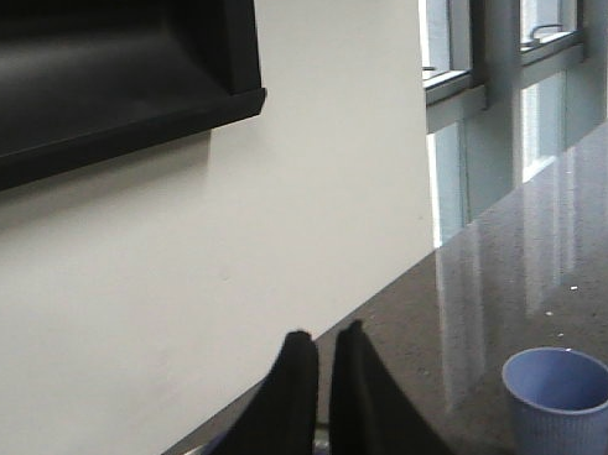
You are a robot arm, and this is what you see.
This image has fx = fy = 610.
Question: Estimate the depth separation of the point at (x=384, y=314) relative to the point at (x=60, y=43).
Answer: About 34 cm

Question: distance from camera to the point at (x=399, y=366)?
Answer: About 67 cm

Question: please estimate depth for the point at (x=596, y=166)
Answer: About 122 cm

Question: Find the distance between the point at (x=5, y=427) and the camera.
Answer: About 47 cm

Question: Find the depth of the point at (x=13, y=398).
Answer: About 47 cm

Question: Give me the depth of the point at (x=104, y=377).
Answer: About 52 cm

Question: Distance from the point at (x=13, y=398) to the point at (x=60, y=43)?
Answer: About 26 cm

